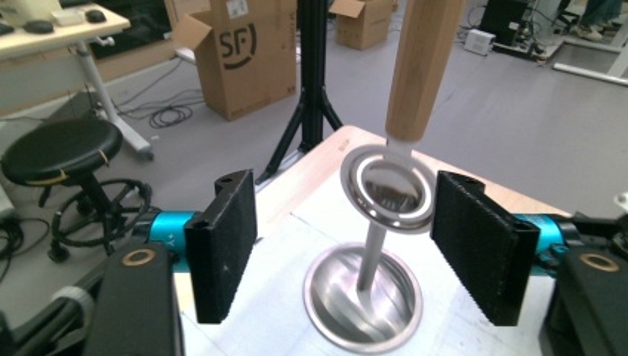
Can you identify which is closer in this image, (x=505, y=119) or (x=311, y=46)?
(x=311, y=46)

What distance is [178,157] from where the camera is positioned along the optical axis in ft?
5.195

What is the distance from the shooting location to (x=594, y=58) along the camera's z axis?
2.518 metres

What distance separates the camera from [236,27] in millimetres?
1549

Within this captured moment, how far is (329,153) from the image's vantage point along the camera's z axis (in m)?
0.631

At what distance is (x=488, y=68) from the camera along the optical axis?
2.401m

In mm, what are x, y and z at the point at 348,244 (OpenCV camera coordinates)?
(49, 94, 458)

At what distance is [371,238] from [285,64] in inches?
68.05

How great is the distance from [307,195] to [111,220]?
948mm

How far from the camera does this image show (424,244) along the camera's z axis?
0.463 metres

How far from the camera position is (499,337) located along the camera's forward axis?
367mm

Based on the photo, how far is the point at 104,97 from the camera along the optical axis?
1.598 metres

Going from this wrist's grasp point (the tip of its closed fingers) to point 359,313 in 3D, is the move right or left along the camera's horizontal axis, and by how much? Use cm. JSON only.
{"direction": "right", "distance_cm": 4.4}

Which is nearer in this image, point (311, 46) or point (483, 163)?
point (311, 46)

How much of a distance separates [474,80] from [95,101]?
2.399 metres

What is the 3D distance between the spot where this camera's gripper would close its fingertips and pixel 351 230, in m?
0.376

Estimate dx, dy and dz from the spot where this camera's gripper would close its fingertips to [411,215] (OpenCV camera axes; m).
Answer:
(0.066, 0.022, 0.138)

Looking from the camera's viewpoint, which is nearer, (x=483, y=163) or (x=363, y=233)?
(x=363, y=233)

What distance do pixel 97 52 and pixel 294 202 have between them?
2.276 m

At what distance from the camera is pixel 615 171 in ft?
5.098

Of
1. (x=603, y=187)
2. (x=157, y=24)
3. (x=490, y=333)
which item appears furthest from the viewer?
(x=157, y=24)

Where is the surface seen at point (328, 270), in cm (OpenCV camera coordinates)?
(1.8, 12.1, 42.1)

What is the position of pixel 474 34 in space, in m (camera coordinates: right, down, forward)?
(1.274, -1.136, 2.534)

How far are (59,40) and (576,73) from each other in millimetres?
3096

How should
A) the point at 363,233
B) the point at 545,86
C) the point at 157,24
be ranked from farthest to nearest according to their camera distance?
the point at 157,24, the point at 545,86, the point at 363,233

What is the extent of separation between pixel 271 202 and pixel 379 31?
2.575 metres

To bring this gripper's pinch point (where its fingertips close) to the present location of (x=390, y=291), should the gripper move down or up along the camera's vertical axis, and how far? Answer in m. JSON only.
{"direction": "down", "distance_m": 0.134}
